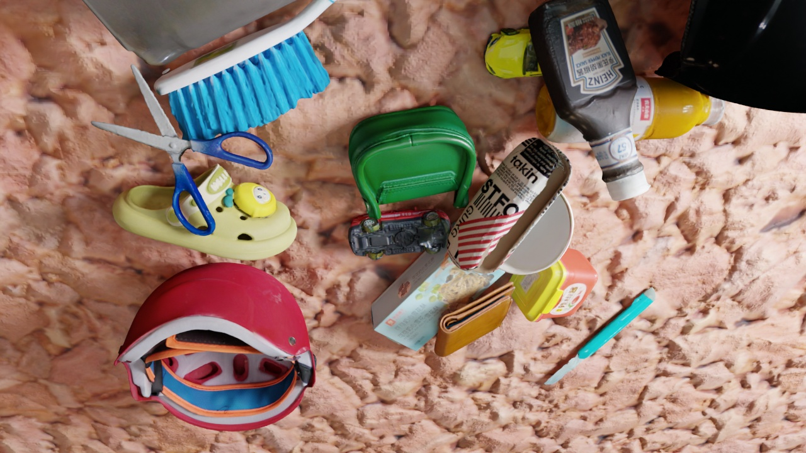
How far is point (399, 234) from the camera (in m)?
0.66
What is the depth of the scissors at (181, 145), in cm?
54.7
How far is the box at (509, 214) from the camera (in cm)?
63.0
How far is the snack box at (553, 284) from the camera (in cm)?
73.3
